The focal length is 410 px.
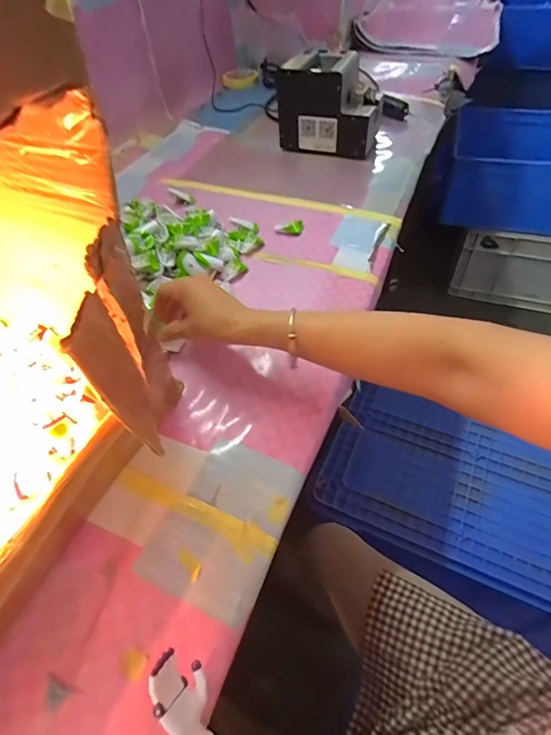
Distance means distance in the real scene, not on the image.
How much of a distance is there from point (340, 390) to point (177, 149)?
28.00 inches

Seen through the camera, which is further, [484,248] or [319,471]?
[484,248]

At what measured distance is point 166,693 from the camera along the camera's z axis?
24.9 centimetres

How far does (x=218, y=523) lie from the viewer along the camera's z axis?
37.2cm

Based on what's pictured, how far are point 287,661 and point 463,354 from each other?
105.6 centimetres

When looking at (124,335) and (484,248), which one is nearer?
(124,335)

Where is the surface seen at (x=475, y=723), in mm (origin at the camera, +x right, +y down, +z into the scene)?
(207, 369, 424)

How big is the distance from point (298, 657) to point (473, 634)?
0.741m

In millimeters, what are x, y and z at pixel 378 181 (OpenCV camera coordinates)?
(204, -369, 809)

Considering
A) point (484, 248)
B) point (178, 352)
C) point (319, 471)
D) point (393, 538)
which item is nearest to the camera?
point (178, 352)

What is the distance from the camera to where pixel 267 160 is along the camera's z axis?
0.872 m

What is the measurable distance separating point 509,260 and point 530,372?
1385 mm

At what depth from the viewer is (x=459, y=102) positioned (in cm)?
144.9

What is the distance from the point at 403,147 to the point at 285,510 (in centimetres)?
87.3

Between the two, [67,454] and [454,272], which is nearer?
[67,454]

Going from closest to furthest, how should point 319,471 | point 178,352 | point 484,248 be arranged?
point 178,352 → point 319,471 → point 484,248

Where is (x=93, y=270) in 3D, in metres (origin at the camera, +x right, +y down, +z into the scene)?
(-0.126, -0.067, 0.283)

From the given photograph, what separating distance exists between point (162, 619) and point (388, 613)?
322mm

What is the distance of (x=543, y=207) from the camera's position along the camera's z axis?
4.498ft

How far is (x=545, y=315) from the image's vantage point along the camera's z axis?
1536 mm

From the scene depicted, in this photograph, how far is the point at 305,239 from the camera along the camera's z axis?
0.646m

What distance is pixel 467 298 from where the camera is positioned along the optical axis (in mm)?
1606

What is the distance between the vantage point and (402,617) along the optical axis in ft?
1.676
